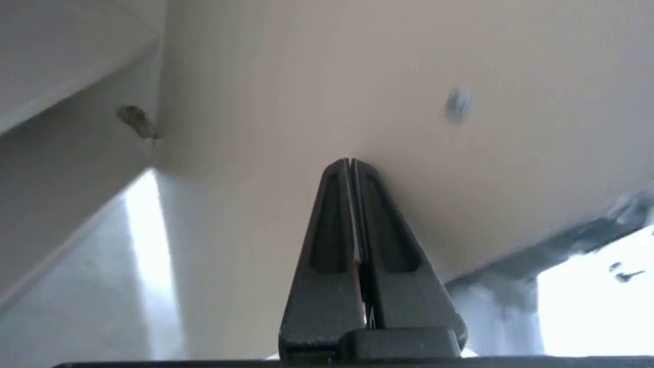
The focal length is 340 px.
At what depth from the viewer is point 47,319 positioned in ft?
1.730

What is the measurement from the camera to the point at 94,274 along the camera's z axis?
0.588 meters

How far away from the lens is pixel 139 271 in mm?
624

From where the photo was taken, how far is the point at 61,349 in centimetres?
51.9

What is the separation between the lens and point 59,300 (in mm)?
547

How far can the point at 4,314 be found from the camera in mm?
507

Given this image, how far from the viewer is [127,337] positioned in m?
0.569

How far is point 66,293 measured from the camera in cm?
55.5

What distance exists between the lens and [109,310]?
1.878ft
